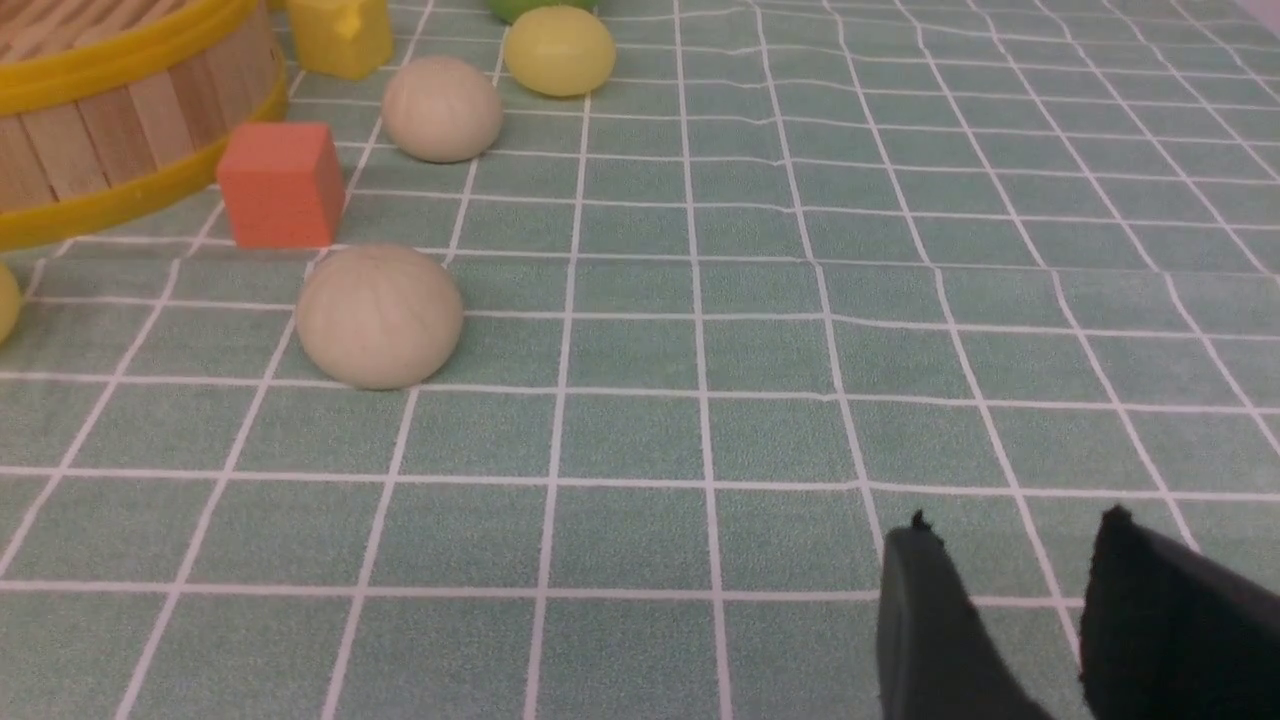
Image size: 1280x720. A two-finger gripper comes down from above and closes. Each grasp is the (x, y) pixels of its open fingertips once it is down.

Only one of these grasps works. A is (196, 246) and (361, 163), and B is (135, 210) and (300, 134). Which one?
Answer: A

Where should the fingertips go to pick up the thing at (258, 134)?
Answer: [[215, 206], [365, 205]]

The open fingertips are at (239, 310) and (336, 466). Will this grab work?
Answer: No

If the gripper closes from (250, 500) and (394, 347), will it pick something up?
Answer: No

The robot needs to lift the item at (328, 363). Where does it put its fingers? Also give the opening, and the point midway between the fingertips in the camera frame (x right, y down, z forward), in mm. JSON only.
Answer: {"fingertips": [[284, 358], [470, 304]], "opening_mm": 63, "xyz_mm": [-93, -16, 303]}

